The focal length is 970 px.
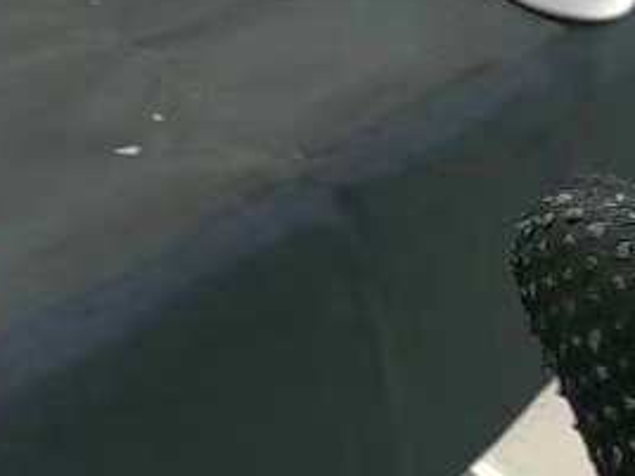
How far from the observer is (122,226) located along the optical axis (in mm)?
209

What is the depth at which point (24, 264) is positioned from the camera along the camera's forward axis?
0.192 m

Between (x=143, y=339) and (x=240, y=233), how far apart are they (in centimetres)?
3.7

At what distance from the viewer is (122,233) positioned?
0.208 metres

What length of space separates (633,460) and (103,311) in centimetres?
12.8

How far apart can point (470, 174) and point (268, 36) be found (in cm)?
7.0

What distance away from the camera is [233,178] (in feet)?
0.756

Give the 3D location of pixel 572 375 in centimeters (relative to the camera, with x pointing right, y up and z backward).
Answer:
(2.3, -1.3, -9.5)

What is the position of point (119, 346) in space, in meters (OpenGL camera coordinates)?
(-0.040, -0.022, -0.192)

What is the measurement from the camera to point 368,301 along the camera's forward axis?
250mm

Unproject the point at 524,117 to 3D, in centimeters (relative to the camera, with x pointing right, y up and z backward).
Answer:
(6.1, 3.6, -29.6)

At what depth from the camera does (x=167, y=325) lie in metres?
0.201

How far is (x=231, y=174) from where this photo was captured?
23.1 centimetres

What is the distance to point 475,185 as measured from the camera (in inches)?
11.02

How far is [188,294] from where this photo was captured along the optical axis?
206 mm
